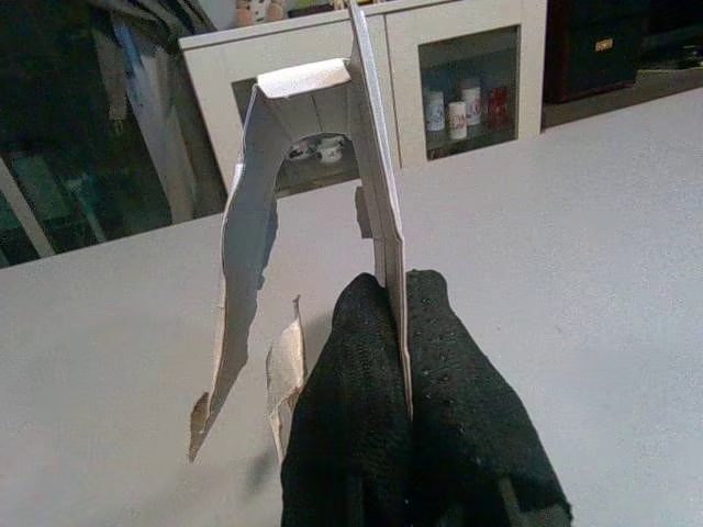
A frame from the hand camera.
Which is further into the scene, the spot at pixel <88, 481> or the spot at pixel <62, 156>?
A) the spot at pixel <62, 156> B) the spot at pixel <88, 481>
-> A
Can you estimate how far the spot at pixel <160, 126> is from the spot at pixel <62, 156>?
A) 156 millimetres B) 380 millimetres C) 244 millimetres D) 100 millimetres
-> C
Let me know how far beyond the spot at pixel <426, 37> the spot at pixel <160, 126> sits along the viewing direction.
A) 123 millimetres B) 388 millimetres C) 219 millimetres
-> C
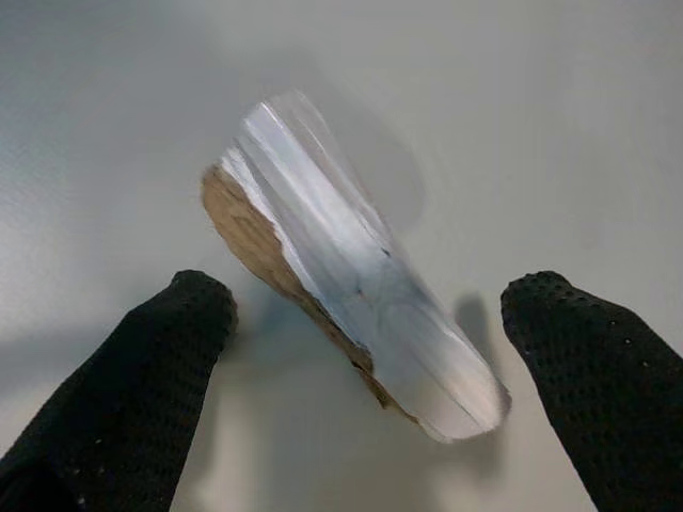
Which is further into the scene, the spot at pixel <263, 358> or the spot at pixel <75, 460>?
A) the spot at pixel <75, 460> B) the spot at pixel <263, 358>
-> B
Can you estimate how far the spot at pixel <263, 358> is from the spot at pixel <285, 399>, in mm?
-> 11 millimetres
